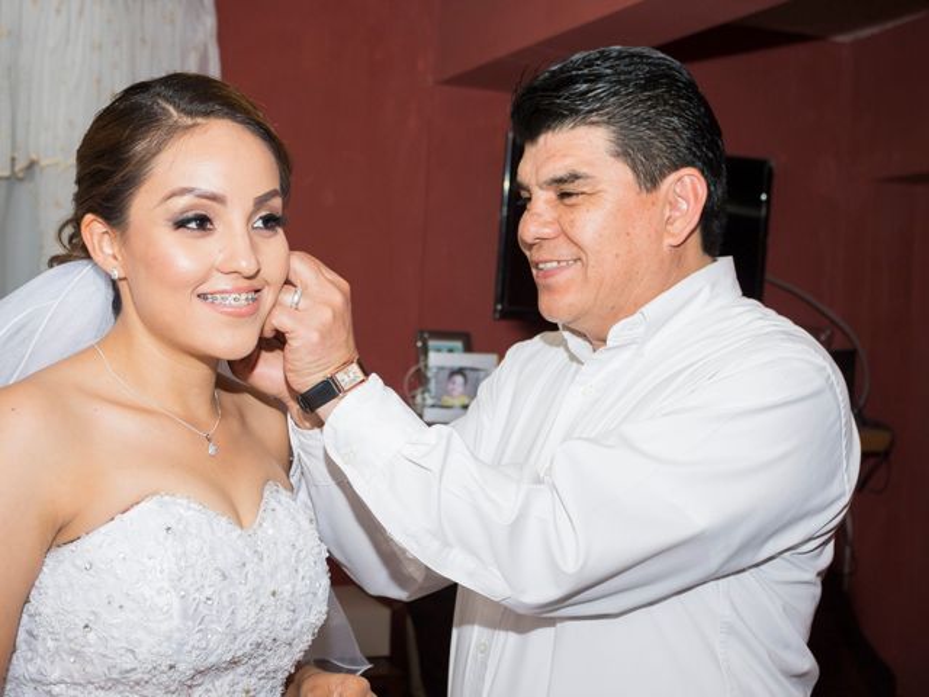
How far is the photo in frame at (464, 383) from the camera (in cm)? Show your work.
Opposite edges: (424, 368), (495, 367)
Real span ≈ 27.2 cm
Apparent span = √((495 − 424)² + (368 − 367)²) = 71 px
Focal length ≈ 1060 px
Depth = focal length × real span / apparent span = 1060 × 27.2 / 71 = 406.1 cm
